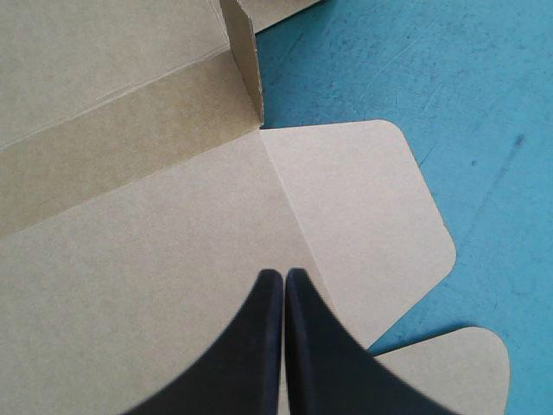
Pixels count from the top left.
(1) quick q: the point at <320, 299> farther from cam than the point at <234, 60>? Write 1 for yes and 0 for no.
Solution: 0
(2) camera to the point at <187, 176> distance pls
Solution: About 349 millimetres from the camera.
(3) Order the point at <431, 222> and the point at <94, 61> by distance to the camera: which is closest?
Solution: Looks like the point at <431, 222>.
